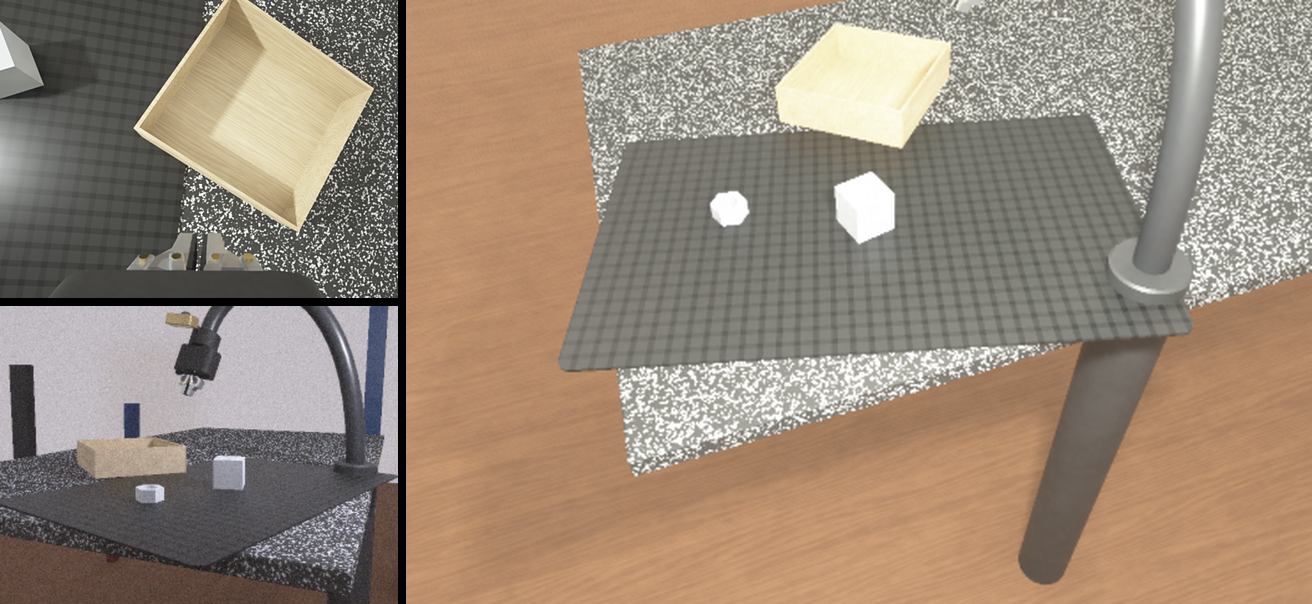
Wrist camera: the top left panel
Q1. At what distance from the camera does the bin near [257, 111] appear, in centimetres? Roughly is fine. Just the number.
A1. 32

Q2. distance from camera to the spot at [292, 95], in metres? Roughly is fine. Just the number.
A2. 0.32

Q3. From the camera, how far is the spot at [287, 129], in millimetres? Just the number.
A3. 316

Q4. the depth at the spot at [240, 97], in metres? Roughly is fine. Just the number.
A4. 0.32

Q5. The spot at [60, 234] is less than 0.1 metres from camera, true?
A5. No

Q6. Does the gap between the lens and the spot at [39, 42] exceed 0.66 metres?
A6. No

